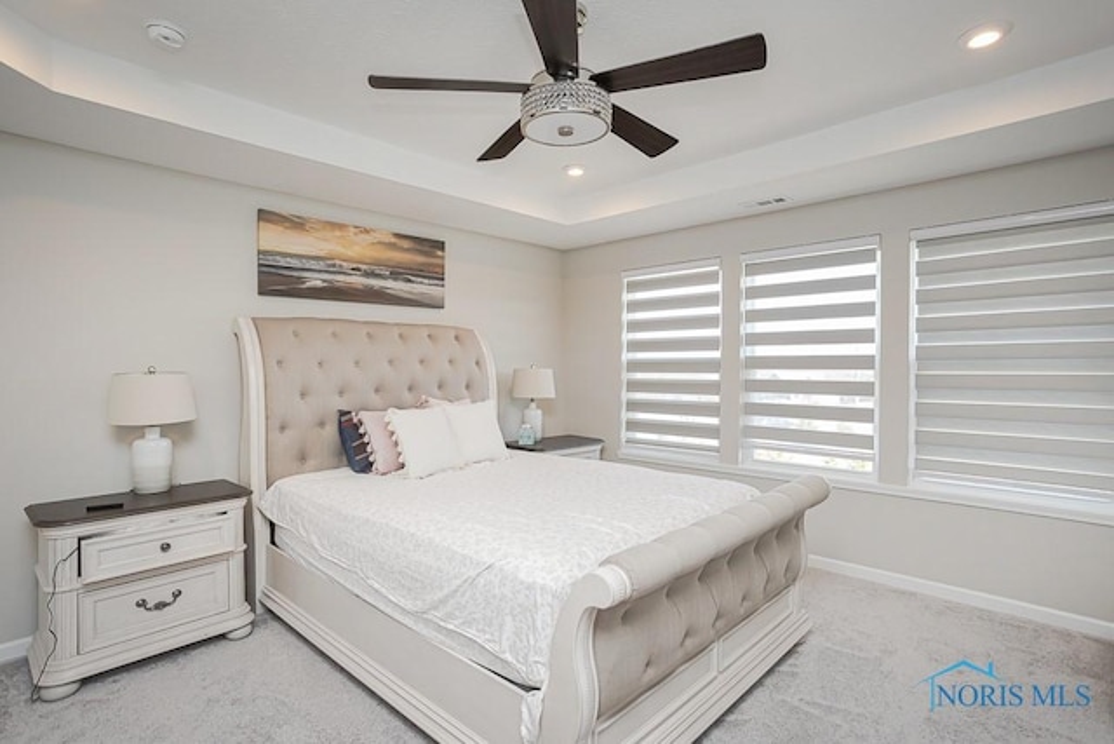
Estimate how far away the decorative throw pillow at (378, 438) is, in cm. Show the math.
Endpoints: (368, 410), (389, 473)
True size ~ 37.5 cm
Size in the image = sqrt((389 - 368)**2 + (473 - 410)**2) = 66 px
Focal length ~ 570 px
Distance from the camera = focal length * true size / size in the image = 570 * 37.5 / 66 = 323.9 cm
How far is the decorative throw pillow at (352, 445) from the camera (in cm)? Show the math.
Endpoints: (344, 410), (362, 473)
True size ~ 37.5 cm
Size in the image = sqrt((362 - 344)**2 + (473 - 410)**2) = 66 px
Distance from the camera = focal length * true size / size in the image = 570 * 37.5 / 66 = 323.9 cm
